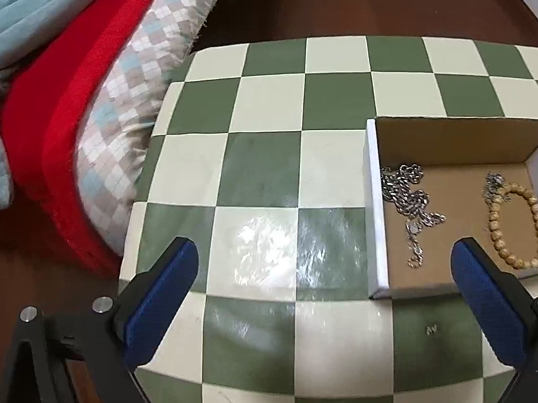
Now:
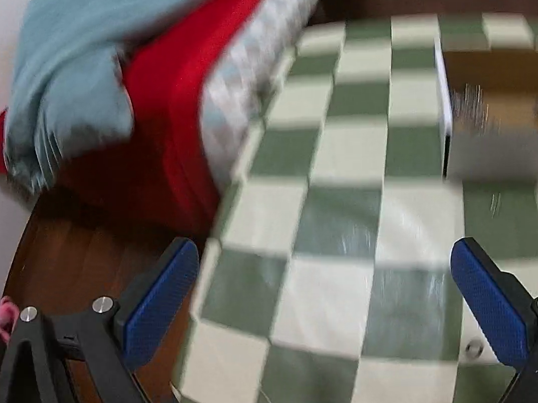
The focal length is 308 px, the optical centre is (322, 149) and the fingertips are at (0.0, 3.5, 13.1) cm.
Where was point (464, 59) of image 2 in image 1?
[403, 129]
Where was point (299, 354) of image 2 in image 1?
out of view
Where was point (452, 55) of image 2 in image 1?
[387, 123]
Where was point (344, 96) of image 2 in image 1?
[243, 156]
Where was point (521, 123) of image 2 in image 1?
[467, 207]
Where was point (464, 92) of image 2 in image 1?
[399, 172]
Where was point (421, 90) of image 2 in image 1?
[340, 143]
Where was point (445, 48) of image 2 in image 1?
[378, 111]
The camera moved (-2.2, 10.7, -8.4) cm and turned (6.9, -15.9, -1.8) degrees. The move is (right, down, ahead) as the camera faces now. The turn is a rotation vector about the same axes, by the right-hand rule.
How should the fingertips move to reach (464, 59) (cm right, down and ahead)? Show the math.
In image 1: (403, 129)
Lens distortion: too large to triangulate
Depth by eye ~ 28.3 cm
Right of the camera ~ 14.5 cm
Down from the camera ~ -9.2 cm
From the fingertips = (right, down, depth) - fingertips = (14.5, -9.2, 28.3) - (0.0, 3.5, 13.1) = (14.5, -12.7, 15.2) cm
Would the fingertips close on that exact spot? no
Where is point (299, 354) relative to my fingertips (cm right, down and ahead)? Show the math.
In image 1: out of view, so can't triangulate
Depth by eye ~ 20.0 cm
Right of the camera ~ -1.8 cm
Down from the camera ~ 15.8 cm
From the fingertips = (right, down, depth) - fingertips = (-1.8, 15.8, 20.0) - (0.0, 3.5, 13.1) = (-1.8, 12.3, 6.9) cm
Would the fingertips close on that exact spot? no
